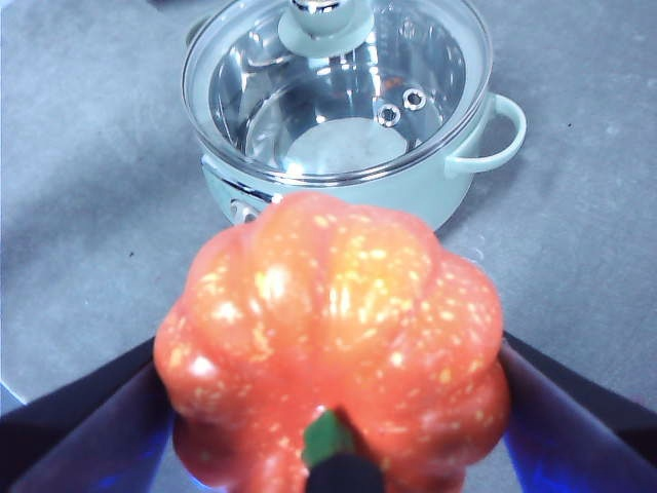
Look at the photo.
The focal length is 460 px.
(1) How far away is the small orange-red ribbed pumpkin near (333, 348) from the hand's fingertips in centimeters?
Solution: 5.5
